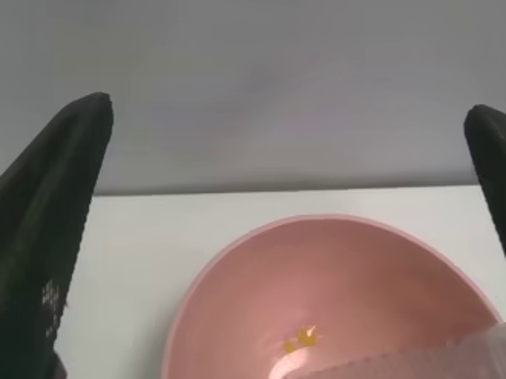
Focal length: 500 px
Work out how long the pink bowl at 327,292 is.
about 131 mm
